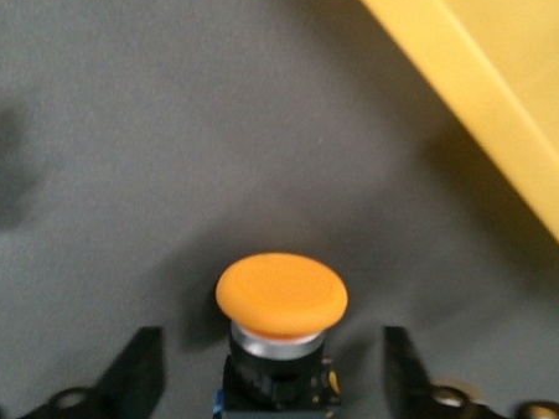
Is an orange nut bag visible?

No

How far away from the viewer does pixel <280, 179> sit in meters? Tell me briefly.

Measured from the camera, pixel <280, 179> is 0.154 m away.

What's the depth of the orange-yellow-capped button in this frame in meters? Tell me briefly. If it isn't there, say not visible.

The distance between the lens and the orange-yellow-capped button is 0.130 m.

